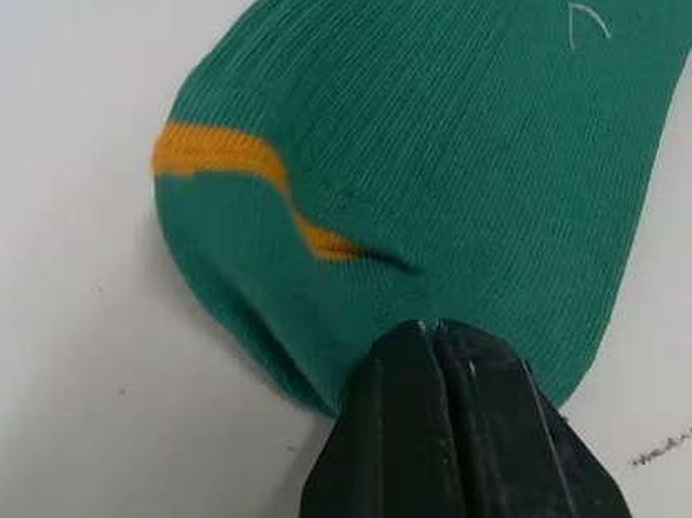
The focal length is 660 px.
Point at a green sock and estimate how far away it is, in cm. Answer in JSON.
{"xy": [417, 135], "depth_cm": 11.3}
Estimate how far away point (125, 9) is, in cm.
13.1
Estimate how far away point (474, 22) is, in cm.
12.7
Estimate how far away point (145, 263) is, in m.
0.10
